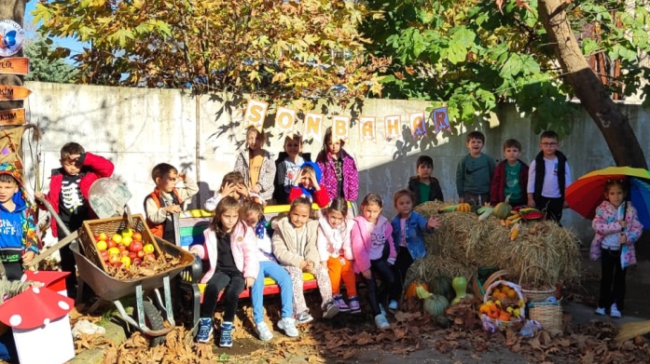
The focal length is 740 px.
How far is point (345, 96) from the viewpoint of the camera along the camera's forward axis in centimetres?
950

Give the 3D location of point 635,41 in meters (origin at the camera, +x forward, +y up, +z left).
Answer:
(9.26, 1.82, -4.02)

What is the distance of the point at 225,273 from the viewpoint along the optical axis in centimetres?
674

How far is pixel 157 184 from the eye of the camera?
7.05 m

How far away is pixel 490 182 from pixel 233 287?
11.9 feet

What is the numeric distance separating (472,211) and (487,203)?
98 cm

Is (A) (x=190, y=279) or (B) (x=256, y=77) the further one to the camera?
(B) (x=256, y=77)

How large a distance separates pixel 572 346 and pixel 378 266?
1.95m

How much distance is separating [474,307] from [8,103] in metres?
4.68

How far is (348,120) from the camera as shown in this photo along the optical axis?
379 inches

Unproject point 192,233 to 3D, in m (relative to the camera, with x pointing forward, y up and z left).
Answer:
(7.27, -0.48, 1.25)

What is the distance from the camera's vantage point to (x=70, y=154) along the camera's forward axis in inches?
281

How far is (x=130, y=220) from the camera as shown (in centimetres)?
656

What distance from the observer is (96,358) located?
19.3 ft

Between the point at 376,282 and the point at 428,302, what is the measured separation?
0.58 meters

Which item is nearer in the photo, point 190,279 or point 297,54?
point 190,279

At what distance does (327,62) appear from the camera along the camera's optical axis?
9.56 meters

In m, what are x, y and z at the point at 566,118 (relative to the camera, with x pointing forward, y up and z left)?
(9.66, 0.84, -3.22)

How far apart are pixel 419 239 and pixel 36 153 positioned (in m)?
4.22

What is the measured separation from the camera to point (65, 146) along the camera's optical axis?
7.13 m

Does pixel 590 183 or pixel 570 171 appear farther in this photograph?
pixel 570 171

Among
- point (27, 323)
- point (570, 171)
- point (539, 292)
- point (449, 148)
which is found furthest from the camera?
point (449, 148)

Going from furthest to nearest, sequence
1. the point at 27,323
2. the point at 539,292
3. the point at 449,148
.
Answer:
the point at 449,148 → the point at 539,292 → the point at 27,323
